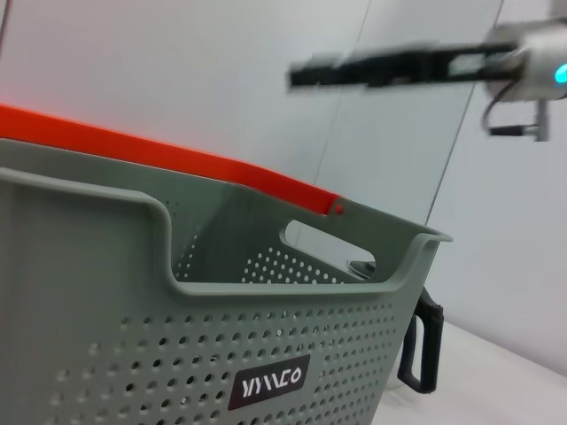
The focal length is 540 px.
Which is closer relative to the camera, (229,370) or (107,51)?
(229,370)

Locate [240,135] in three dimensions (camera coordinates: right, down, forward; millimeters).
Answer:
(-40, -86, 570)

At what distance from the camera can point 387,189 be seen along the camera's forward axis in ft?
2.751

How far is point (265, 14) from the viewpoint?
54.1cm

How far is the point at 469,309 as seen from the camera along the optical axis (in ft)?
3.116

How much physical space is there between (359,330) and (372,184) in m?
0.479

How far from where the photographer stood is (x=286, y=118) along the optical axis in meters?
0.614

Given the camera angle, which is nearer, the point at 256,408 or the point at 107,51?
the point at 256,408

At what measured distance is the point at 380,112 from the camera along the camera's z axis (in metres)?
0.752

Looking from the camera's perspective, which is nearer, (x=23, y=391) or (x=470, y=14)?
(x=23, y=391)

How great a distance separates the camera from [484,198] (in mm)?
942

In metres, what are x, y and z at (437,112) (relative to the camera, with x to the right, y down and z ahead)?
(0.256, -0.167, 0.874)

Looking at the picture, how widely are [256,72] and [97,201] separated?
397 millimetres

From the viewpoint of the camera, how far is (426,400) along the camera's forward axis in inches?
23.38

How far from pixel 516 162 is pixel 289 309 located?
0.759 meters

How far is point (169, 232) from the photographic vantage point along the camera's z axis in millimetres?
208

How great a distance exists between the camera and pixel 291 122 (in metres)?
0.623

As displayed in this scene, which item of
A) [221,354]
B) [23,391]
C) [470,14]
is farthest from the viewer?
[470,14]

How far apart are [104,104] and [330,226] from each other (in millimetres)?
223

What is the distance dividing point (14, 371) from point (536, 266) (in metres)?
0.868

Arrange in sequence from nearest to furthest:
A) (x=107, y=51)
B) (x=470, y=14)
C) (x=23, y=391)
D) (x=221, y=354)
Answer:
(x=23, y=391), (x=221, y=354), (x=107, y=51), (x=470, y=14)

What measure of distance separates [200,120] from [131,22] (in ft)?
0.373

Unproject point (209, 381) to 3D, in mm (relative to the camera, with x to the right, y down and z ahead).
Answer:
(-33, 79, 259)
